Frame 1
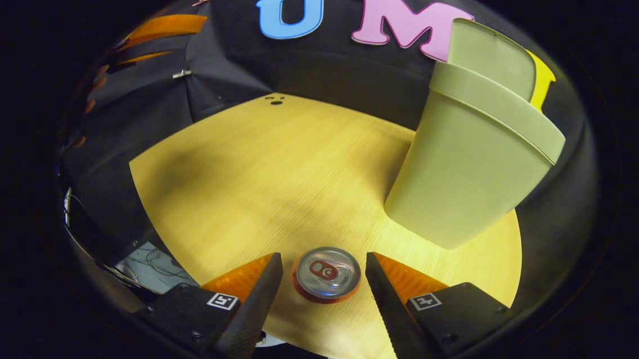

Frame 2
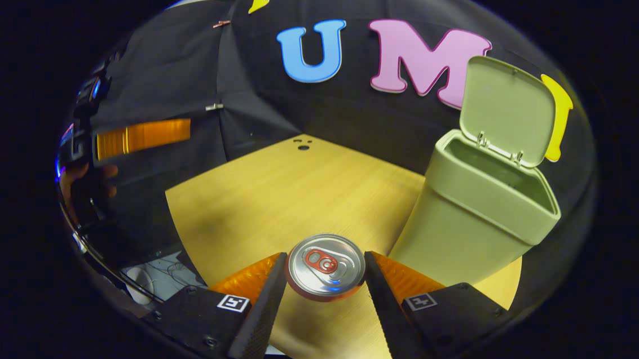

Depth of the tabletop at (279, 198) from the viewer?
515 millimeters.
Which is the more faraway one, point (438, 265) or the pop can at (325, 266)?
Point (438, 265).
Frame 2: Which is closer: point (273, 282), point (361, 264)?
Point (273, 282).
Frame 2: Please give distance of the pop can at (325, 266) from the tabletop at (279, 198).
419 millimeters.
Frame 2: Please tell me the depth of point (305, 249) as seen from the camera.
123 millimeters.
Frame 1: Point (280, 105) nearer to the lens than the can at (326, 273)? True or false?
False.
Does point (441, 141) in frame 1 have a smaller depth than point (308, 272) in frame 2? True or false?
False.
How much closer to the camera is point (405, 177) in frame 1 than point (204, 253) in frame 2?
85 millimeters.
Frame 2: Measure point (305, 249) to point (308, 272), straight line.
20 millimeters.
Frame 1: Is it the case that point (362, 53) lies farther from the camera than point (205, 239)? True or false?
True.
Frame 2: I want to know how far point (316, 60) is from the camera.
503 millimeters.
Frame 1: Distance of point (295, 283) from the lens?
120 millimeters.
